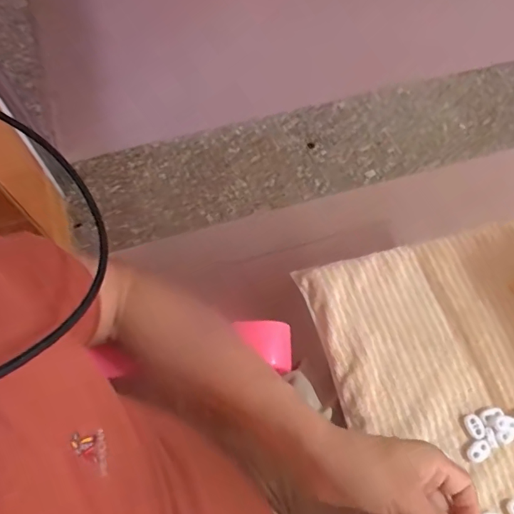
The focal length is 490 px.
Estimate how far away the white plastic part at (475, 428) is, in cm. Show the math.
Edges: (468, 414), (480, 439)
Physical size ≈ 2.6 cm
Size in pixels = √((480 − 468)² + (439 − 414)²) = 28 px
Distance = focal length × physical size / size in pixels = 490 × 2.6 / 28 = 45.5 cm
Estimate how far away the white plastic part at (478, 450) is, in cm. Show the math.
Edges: (466, 451), (491, 451)
Physical size ≈ 2.3 cm
Size in pixels = 491 − 466 = 25 px
Distance = focal length × physical size / size in pixels = 490 × 2.3 / 25 = 45.1 cm
